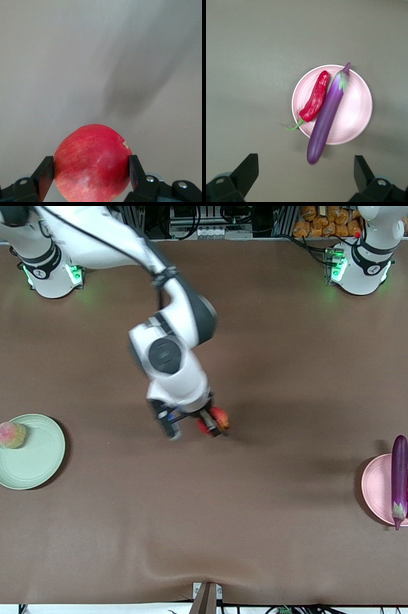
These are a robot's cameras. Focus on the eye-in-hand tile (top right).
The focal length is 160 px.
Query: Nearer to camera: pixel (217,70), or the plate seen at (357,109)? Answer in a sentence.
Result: The nearer one is the plate seen at (357,109).
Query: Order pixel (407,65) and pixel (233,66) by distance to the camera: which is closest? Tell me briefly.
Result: Pixel (407,65), by the look of it.
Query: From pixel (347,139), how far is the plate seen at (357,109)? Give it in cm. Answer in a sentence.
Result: I'd say 7.8 cm.
